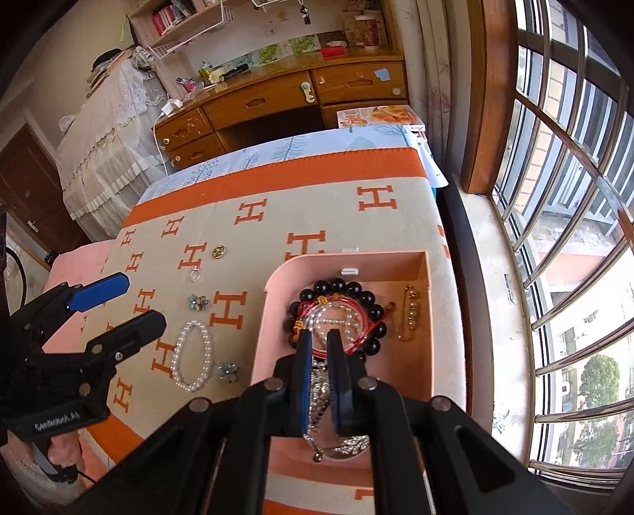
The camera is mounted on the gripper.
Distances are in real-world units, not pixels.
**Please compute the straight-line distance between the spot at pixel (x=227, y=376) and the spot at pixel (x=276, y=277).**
4.5 inches

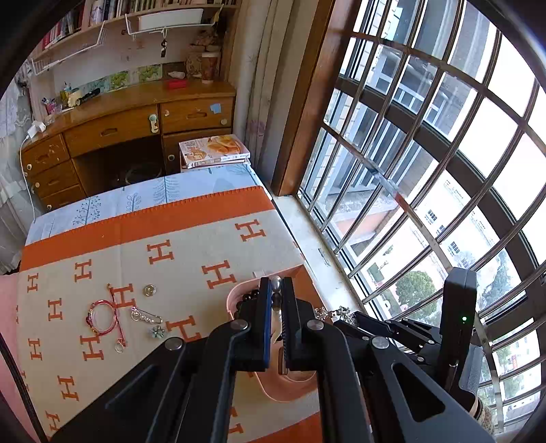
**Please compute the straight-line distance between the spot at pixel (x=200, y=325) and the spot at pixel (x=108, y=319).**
6.3 inches

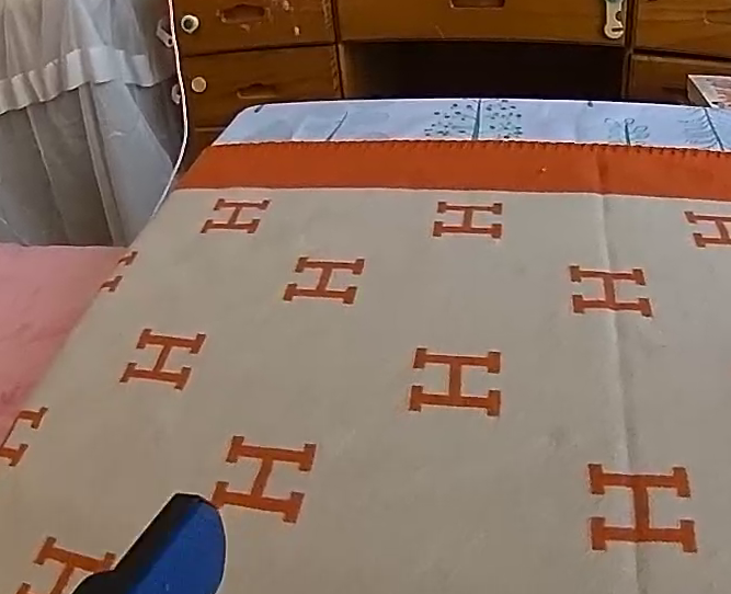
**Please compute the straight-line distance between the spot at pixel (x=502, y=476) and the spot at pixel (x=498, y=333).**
3.7 inches

